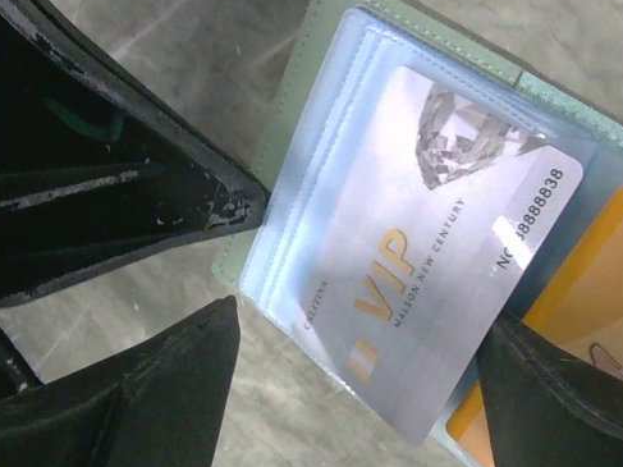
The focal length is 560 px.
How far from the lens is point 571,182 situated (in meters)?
0.111

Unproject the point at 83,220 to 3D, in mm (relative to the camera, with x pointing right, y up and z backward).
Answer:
(-54, 3, -140)

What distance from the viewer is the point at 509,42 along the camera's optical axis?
0.131 metres

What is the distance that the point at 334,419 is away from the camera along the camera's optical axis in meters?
0.186

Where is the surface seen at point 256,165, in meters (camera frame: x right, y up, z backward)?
(-0.017, 0.021, -0.177)

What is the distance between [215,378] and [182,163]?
5.4cm

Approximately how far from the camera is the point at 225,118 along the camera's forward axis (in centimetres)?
17.9

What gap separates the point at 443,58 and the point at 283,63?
0.164ft

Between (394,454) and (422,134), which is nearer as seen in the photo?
(422,134)

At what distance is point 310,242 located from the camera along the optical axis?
15.9 centimetres

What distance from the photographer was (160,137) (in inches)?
5.38

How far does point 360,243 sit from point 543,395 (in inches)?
2.79

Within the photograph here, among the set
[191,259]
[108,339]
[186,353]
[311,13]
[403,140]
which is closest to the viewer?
[186,353]

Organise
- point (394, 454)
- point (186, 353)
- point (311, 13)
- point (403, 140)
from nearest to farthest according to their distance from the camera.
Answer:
1. point (186, 353)
2. point (403, 140)
3. point (311, 13)
4. point (394, 454)

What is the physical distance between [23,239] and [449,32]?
0.370 feet

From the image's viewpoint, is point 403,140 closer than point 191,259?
Yes

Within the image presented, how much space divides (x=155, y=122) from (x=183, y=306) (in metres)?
0.093

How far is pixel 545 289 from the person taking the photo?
0.410ft

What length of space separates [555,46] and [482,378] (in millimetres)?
82

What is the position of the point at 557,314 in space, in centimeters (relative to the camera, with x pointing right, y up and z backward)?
(5.7, -1.9, -12.3)

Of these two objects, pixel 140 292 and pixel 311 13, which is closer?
pixel 311 13

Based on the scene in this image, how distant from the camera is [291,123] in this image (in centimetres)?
16.7

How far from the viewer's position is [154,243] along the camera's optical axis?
0.494 ft
